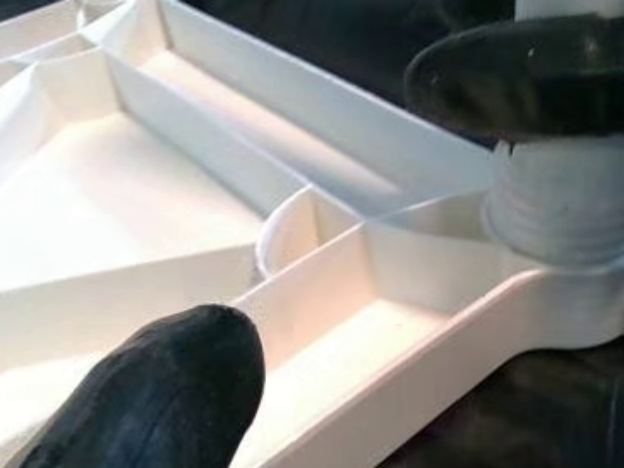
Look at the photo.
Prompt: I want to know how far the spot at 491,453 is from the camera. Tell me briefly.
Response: The spot at 491,453 lies at roughly 17.2 cm from the camera.

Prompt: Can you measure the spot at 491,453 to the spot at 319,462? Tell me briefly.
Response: Between the spot at 491,453 and the spot at 319,462, the distance is 4.7 cm.

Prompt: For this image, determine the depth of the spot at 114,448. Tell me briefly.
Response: The spot at 114,448 is at a depth of 6.6 cm.

